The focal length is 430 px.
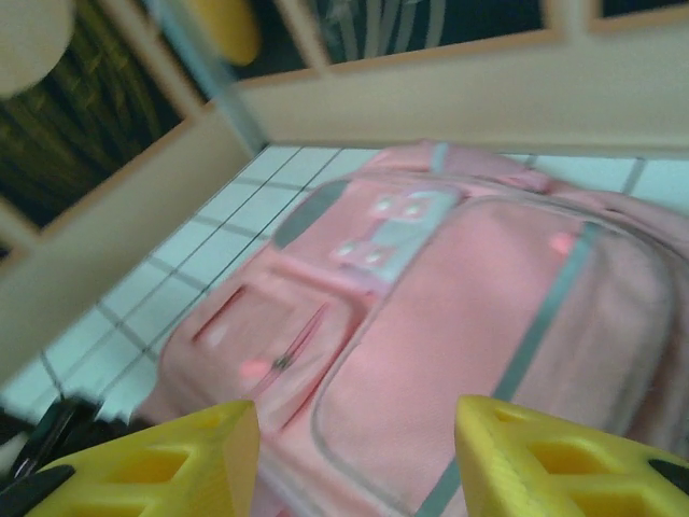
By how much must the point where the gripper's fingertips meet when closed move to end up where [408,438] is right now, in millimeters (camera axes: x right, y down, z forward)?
(33, 60, 135)

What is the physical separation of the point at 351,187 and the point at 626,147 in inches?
10.58

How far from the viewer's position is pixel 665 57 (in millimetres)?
353

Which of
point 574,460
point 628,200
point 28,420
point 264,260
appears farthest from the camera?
point 264,260

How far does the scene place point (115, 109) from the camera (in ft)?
2.26

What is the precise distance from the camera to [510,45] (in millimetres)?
426

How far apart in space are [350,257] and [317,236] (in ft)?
0.19

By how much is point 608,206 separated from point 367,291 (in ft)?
0.60

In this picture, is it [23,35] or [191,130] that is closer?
[23,35]

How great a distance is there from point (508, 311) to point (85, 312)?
0.63 metres

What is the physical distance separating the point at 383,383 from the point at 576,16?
363 mm

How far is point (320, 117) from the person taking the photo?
702 mm

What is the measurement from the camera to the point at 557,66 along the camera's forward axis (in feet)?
1.35

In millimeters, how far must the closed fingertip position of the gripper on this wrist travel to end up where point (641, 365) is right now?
191

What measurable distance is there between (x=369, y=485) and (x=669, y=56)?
1.337ft

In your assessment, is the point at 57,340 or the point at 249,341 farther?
the point at 57,340

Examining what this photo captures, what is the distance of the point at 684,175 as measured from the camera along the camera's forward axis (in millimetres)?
353

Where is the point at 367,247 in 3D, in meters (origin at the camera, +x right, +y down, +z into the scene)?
(0.020, -0.013, 0.358)

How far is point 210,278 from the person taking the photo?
55.9cm

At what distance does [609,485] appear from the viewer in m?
0.06

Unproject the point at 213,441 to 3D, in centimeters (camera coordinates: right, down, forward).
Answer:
(-2.2, 3.0, 7.1)

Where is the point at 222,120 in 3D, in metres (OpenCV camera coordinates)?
(-0.234, -0.275, 0.815)

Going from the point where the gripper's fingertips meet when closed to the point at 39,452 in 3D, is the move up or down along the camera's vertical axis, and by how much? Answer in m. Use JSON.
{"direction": "down", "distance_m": 0.068}

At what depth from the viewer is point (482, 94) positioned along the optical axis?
48.4cm

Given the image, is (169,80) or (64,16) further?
(169,80)

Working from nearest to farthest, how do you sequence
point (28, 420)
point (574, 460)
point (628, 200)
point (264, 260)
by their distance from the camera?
point (574, 460) → point (28, 420) → point (628, 200) → point (264, 260)

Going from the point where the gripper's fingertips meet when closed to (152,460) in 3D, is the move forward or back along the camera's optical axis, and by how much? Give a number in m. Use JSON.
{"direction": "back", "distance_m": 0.021}
